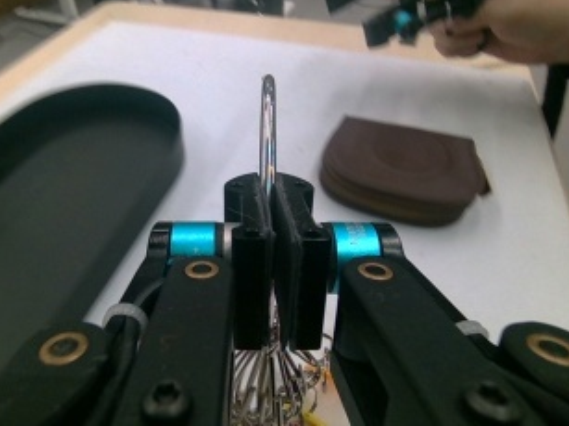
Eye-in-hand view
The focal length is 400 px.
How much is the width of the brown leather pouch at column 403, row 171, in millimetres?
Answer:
Roughly 111 millimetres.
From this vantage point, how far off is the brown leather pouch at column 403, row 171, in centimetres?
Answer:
I'd estimate 27.5 centimetres.
